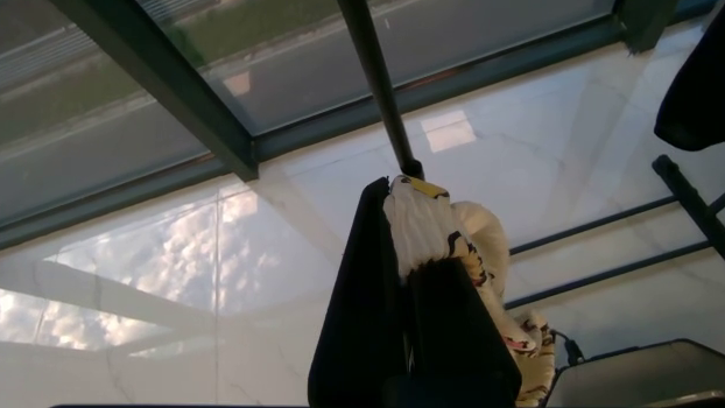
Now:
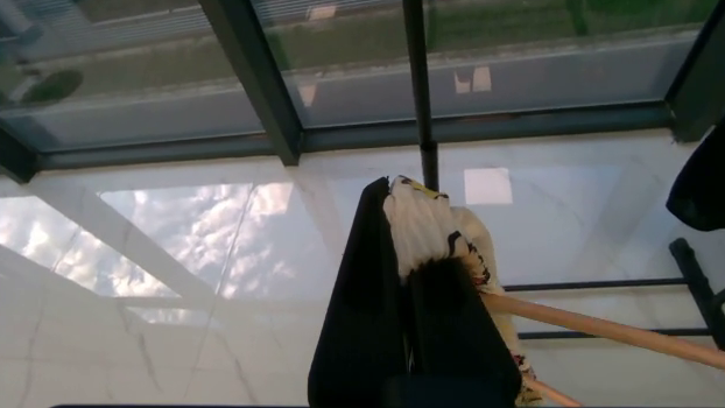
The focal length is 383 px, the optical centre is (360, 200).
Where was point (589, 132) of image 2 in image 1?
[547, 65]
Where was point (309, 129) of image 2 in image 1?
[259, 136]
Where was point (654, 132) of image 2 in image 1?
[609, 49]
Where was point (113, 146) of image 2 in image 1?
[51, 200]
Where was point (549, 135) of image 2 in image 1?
[509, 78]
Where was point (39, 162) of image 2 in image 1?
out of view
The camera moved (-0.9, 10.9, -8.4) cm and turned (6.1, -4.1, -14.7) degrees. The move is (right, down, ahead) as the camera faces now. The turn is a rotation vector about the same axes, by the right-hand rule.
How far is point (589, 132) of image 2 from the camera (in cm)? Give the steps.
In image 1: (547, 65)
Lens distortion: small
With the camera's turn undone = (547, 65) rotated by (-6.1, 4.1, 14.7) degrees = (601, 160)
Shift in y = 160 - 132 = 28 px
Pixels from centre = 160 - 200 = -40 px
Depth = (focal length · move down - pixels from centre · move ahead) / shift = (383 · 10.9 - (-40) · (-8.4)) / 28 = (4174.7 - 336) / 28 = 3838.7 / 28 = 137.1 cm
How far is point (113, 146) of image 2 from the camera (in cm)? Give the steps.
In image 1: (51, 200)
Lens distortion: small
With the camera's turn undone = (51, 200) rotated by (-6.1, 4.1, 14.7) degrees = (99, 169)
Shift in y = 169 - 146 = 23 px
Pixels from centre = 169 - 200 = -31 px
Depth = (focal length · move down - pixels from centre · move ahead) / shift = (383 · 10.9 - (-31) · (-8.4)) / 23 = (4174.7 - 260.4) / 23 = 3914.3 / 23 = 170.2 cm
